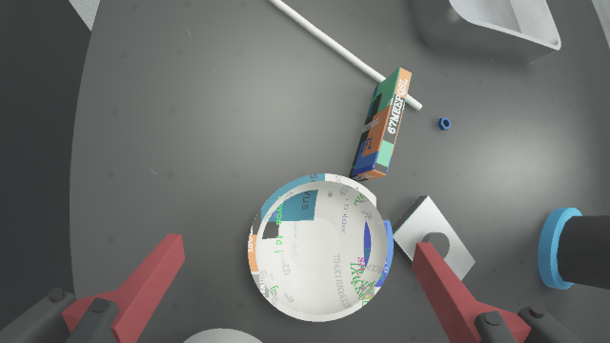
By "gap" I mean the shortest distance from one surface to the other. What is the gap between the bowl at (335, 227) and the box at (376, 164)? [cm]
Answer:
0.8
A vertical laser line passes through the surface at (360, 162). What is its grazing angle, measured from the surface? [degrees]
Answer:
0
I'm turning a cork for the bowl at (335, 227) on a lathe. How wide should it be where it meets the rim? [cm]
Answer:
8.1
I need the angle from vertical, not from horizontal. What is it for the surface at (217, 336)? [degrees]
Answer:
6
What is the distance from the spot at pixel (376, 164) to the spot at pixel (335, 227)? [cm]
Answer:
5.6
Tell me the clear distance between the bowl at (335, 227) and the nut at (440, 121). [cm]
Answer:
9.5
